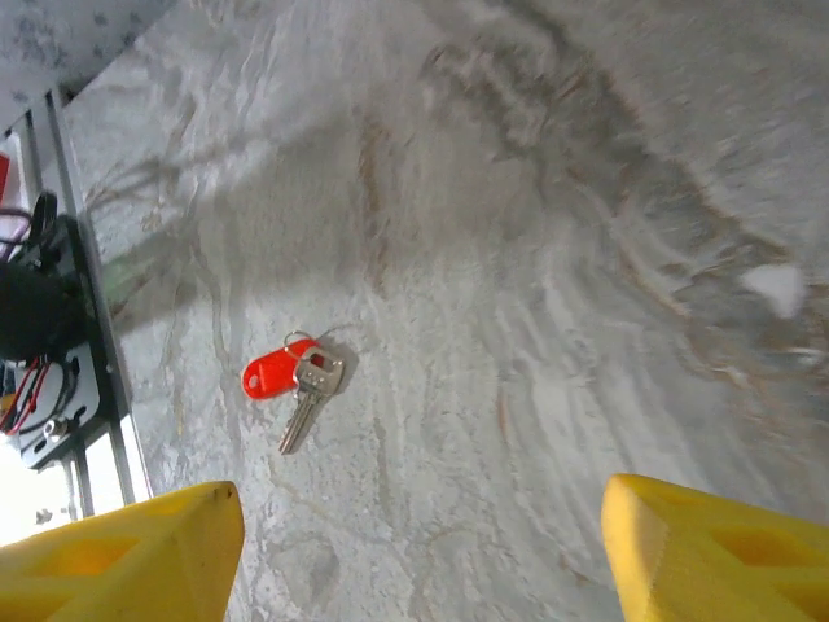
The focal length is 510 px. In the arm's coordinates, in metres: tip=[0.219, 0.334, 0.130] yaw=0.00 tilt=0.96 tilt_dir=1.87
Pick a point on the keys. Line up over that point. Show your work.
Keys: at (308, 385)
Going straight down, the gripper lands at: (542, 528)
Gap right in the picture ≈ -0.105 m
Gap up in the picture ≈ 0.068 m
Picture right, in the arm's axes = (cos(yaw), sin(yaw)) = (cos(0.00), sin(0.00)) = (1.000, 0.000)
Picture up, in the arm's axes = (-sin(yaw), cos(yaw)) = (0.000, 1.000)
Move = gap right * picture right + gap up * picture up = -0.105 * (1.000, 0.000) + 0.068 * (0.000, 1.000) = (-0.105, 0.068) m
Goal = tip + move = (0.219, 0.334) + (-0.105, 0.068) = (0.114, 0.402) m
Distance to move = sqrt((-0.105)^2 + 0.068^2) = 0.125 m
Lined up before moving (within 0.02 m)? 0.125 >= 0.02, so no
